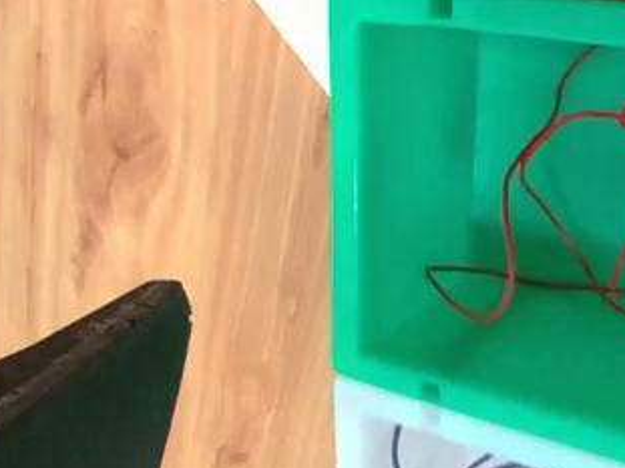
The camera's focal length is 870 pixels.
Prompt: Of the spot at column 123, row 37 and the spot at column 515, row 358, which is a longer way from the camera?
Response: the spot at column 123, row 37

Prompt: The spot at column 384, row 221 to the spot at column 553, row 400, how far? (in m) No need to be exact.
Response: 0.07 m

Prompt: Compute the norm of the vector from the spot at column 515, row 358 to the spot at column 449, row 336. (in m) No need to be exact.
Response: 0.02 m

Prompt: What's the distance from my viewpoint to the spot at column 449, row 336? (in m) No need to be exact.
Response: 0.27 m

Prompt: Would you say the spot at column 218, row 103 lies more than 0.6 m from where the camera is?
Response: nope

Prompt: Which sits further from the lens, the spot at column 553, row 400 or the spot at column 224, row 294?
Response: the spot at column 224, row 294

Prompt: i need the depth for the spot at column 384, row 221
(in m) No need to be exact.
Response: 0.26 m

